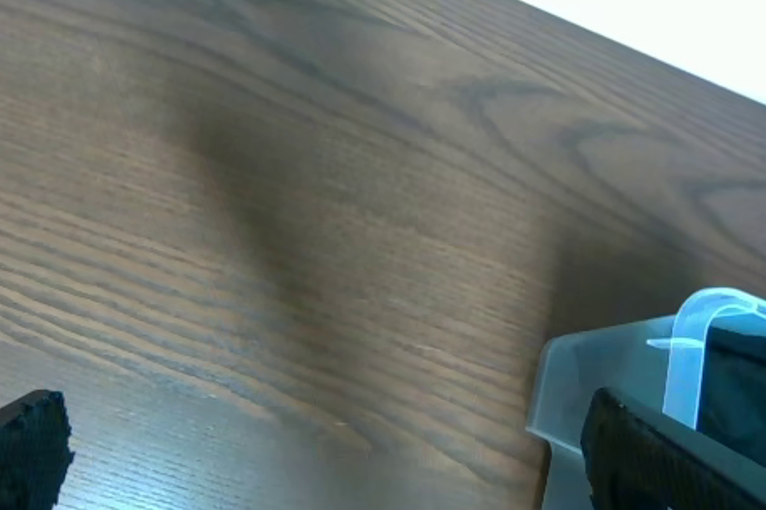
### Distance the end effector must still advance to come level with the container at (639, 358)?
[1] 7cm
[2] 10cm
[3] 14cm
3

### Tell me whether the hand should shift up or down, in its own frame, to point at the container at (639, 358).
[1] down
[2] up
1

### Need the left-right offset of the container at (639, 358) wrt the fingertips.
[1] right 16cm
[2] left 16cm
1

